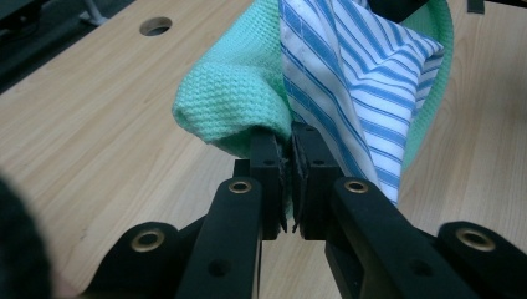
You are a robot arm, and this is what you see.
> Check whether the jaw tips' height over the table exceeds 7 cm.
Yes
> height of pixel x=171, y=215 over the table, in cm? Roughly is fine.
It's 0 cm up.
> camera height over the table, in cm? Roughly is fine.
It's 23 cm up.
